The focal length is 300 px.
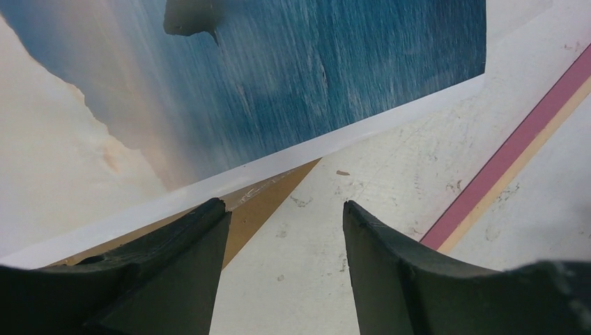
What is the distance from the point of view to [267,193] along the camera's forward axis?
0.233 meters

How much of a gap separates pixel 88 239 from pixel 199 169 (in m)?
0.091

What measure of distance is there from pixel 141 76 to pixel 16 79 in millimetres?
63

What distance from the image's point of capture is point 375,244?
0.089m

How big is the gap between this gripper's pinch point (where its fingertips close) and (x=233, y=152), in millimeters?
79

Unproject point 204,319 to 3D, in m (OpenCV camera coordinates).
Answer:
(-0.034, 0.056, 0.113)

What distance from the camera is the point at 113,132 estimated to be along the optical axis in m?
0.186

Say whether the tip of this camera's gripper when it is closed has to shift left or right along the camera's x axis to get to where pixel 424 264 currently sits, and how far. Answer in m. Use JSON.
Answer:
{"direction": "right", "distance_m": 0.036}

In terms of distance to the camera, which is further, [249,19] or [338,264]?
[338,264]

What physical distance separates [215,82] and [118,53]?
0.055 metres

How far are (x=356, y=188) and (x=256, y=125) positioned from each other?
10.4cm

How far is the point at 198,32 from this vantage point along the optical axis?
0.178 meters

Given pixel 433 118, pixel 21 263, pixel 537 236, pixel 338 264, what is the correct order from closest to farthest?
pixel 21 263 < pixel 433 118 < pixel 338 264 < pixel 537 236

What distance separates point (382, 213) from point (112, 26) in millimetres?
244

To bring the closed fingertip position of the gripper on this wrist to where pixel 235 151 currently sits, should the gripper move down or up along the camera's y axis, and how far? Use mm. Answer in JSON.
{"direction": "up", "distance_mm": 31}

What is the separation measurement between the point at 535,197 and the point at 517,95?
0.431 ft

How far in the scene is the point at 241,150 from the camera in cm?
21.3

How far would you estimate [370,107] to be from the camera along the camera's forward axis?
22.7 centimetres

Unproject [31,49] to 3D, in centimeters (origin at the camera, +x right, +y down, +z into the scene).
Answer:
(-14.1, -6.5, 16.0)

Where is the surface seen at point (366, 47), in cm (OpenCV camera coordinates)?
(5.1, -8.6, 20.9)

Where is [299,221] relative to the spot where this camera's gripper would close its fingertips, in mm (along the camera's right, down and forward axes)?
(10, 25, 105)

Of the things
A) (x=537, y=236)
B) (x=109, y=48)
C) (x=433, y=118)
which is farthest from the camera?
(x=537, y=236)

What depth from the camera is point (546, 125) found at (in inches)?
10.55

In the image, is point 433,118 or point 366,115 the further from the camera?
point 433,118

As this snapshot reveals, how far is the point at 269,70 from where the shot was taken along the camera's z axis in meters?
0.197

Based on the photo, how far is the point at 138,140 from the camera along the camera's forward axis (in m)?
0.192

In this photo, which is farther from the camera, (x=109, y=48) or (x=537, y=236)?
(x=537, y=236)
